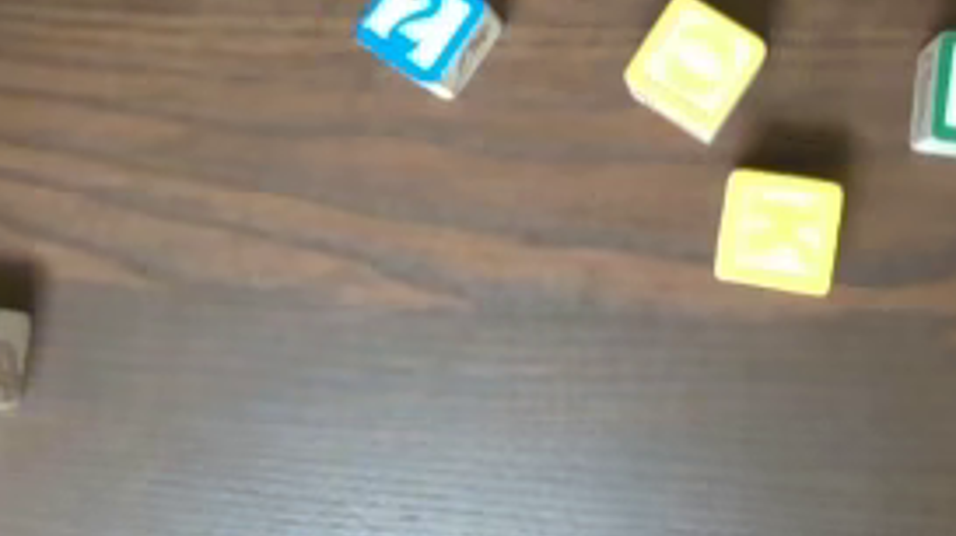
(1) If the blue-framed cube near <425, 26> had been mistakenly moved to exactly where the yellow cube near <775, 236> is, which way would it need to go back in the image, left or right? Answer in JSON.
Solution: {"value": "left"}
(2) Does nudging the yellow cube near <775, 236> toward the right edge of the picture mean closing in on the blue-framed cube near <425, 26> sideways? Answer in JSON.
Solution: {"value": "no"}
